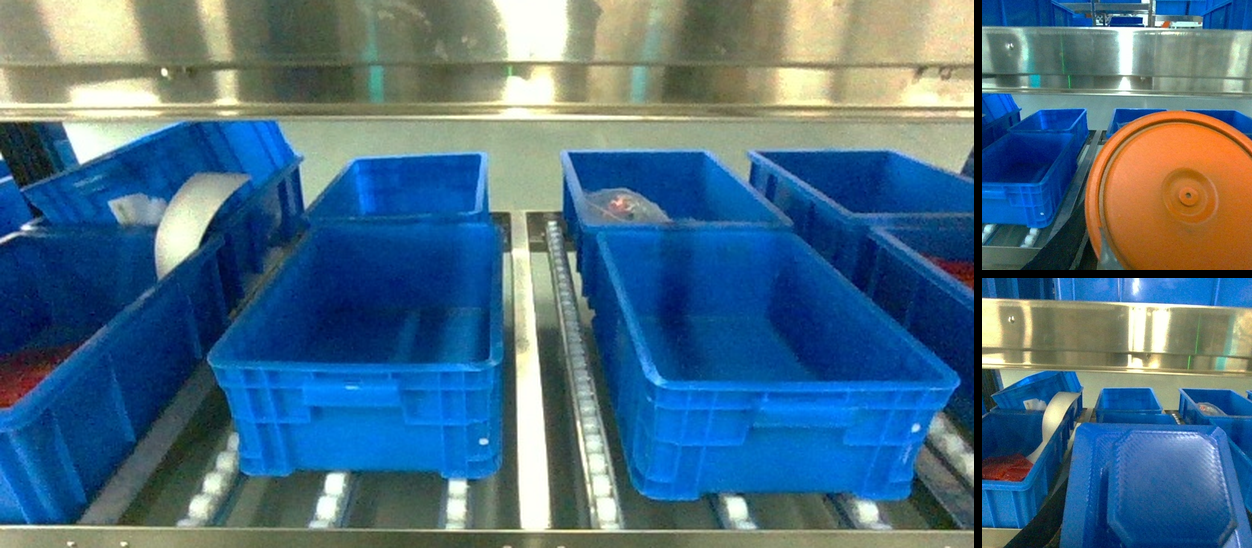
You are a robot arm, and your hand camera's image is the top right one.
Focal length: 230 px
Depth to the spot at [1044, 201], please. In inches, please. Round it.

27

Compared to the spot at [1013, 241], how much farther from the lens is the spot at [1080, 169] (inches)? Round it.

13

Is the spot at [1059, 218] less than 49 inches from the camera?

yes

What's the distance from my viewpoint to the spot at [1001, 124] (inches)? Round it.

50

